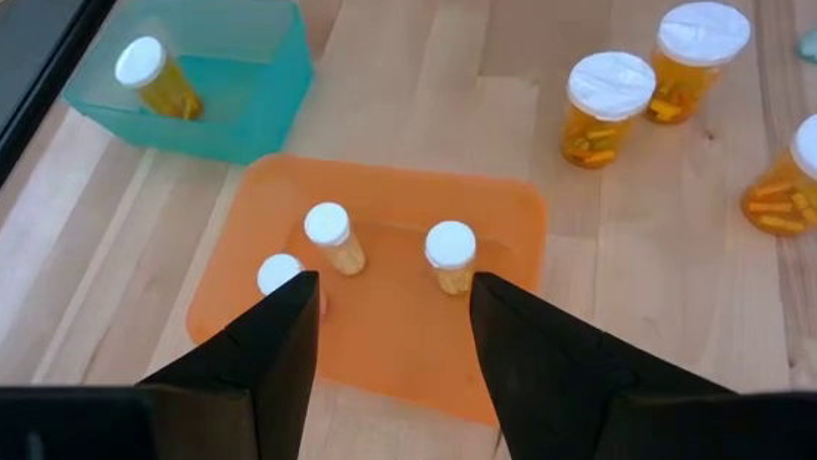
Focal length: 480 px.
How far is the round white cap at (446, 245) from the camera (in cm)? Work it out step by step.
True span: about 2.7 cm
Opposite edges: (426, 245), (476, 245)
Apparent span = 476 - 426 = 50 px
Distance = focal length * true span / apparent span = 480 * 2.7 / 50 = 25.9 cm
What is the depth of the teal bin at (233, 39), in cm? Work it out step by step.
True span: about 20.0 cm
Opposite edges: (74, 74), (310, 82)
Apparent span = sqrt((310 - 74)^2 + (82 - 74)^2) = 236 px
Distance = focal length * true span / apparent span = 480 * 20.0 / 236 = 40.7 cm
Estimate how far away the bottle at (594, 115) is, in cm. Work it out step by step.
True span: about 7.7 cm
Opposite edges: (571, 162), (626, 53)
Apparent span = sqrt((626 - 571)^2 + (162 - 53)^2) = 122 px
Distance = focal length * true span / apparent span = 480 * 7.7 / 122 = 30.3 cm
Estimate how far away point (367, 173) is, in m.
0.298
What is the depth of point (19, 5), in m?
2.136
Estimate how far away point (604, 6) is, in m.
0.392
